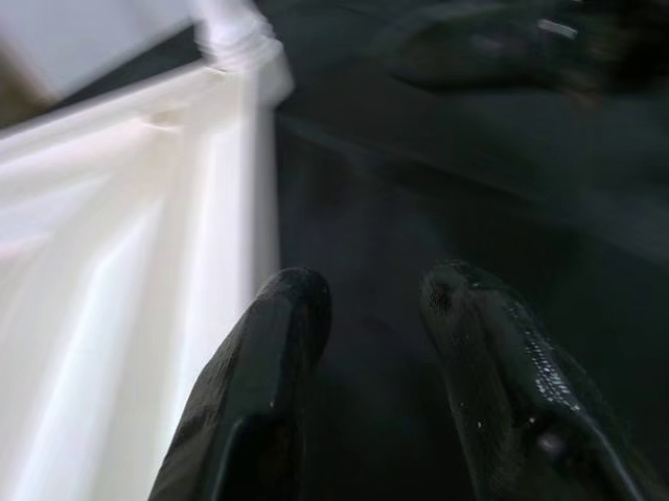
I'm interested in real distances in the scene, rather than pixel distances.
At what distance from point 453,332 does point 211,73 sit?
30.9 cm

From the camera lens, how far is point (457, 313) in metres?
0.078

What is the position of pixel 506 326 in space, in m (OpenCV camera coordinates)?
(0.026, 0.012, 0.066)

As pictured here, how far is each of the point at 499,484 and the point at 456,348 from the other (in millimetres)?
23

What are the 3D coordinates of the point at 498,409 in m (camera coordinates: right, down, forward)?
(0.024, 0.024, 0.063)

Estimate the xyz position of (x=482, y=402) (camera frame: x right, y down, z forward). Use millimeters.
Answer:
(24, 25, 68)

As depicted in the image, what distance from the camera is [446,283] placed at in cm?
8.6

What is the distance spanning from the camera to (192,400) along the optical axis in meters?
0.064

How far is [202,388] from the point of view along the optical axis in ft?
0.210

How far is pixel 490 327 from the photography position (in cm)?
6.7

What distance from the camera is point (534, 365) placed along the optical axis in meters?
0.061

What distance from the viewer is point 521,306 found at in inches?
2.80

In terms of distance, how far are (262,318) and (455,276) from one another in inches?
1.56

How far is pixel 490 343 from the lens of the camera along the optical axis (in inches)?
2.59

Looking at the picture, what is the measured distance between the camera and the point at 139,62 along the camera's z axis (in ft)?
1.527
